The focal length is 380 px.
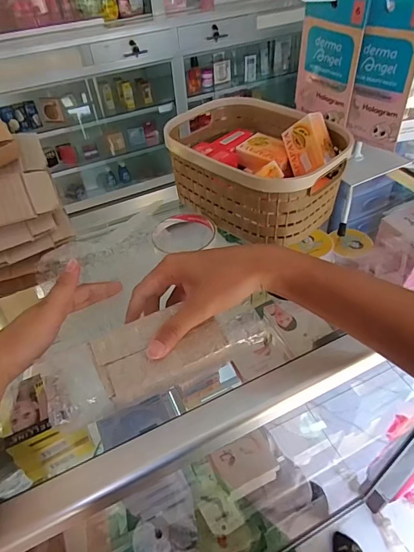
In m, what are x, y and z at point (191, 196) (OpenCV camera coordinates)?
(-0.020, -0.103, 0.491)

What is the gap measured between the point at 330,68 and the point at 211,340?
1.101 ft

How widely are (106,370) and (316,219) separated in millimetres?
304

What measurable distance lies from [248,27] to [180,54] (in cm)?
32.8

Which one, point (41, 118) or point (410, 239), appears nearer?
point (410, 239)

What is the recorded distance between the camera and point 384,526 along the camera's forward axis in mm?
1120

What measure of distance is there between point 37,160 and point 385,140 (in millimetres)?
387

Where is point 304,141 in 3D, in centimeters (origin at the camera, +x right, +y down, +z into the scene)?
(11.8, -16.3, 46.1)

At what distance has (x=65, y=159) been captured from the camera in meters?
1.791

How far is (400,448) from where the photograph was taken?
0.987 meters

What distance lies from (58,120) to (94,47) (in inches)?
13.00

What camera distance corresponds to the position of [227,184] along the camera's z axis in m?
0.425

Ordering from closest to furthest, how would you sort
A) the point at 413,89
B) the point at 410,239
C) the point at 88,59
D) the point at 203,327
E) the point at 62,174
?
the point at 203,327 < the point at 413,89 < the point at 410,239 < the point at 88,59 < the point at 62,174

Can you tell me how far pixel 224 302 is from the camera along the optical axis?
30.0cm

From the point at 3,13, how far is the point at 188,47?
79.3 cm

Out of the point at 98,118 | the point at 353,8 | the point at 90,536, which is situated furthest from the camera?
the point at 98,118

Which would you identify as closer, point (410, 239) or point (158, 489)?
point (410, 239)

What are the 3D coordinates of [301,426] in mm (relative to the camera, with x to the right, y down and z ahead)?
(319, 509, 1286)

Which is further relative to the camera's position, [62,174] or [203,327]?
[62,174]

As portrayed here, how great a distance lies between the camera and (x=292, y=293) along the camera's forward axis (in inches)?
12.02

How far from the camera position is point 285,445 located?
1283 mm

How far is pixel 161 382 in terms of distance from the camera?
296 mm

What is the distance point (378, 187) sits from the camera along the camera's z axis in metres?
0.754
